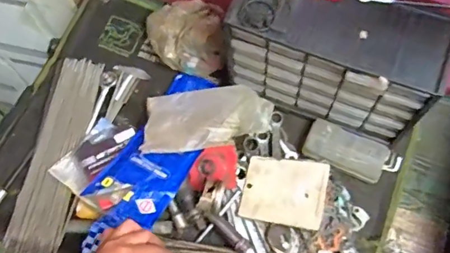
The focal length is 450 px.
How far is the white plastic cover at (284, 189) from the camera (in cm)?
68.1
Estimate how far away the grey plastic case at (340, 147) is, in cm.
73.8
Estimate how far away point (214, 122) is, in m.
0.716
